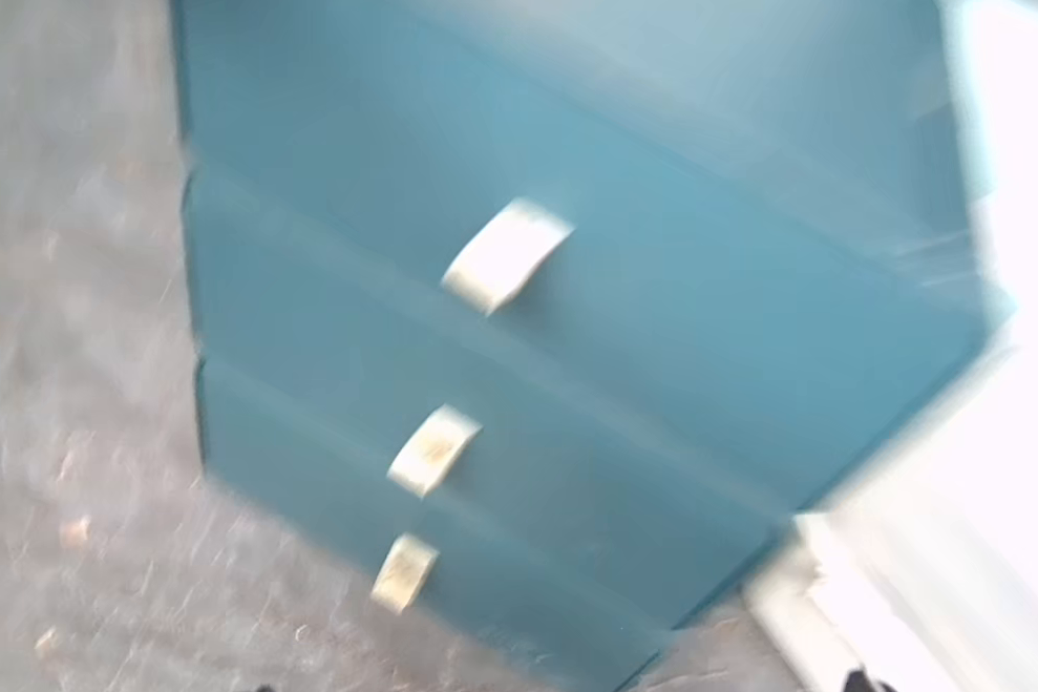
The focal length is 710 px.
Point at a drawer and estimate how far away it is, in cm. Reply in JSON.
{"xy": [578, 641], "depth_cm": 24.6}
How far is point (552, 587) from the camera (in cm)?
23.0
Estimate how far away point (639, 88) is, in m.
0.144
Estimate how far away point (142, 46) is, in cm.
47.2
